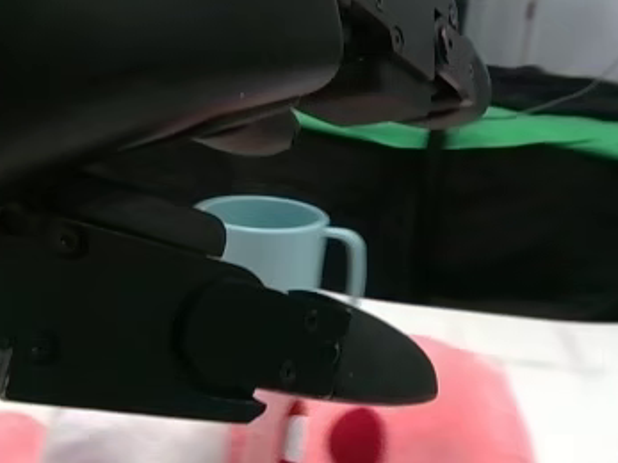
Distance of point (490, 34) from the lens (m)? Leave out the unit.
1.861
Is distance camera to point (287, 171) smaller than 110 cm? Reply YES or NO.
YES
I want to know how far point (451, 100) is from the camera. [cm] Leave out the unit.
15.1
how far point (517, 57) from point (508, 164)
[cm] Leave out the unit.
114.0
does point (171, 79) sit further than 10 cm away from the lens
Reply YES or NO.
NO
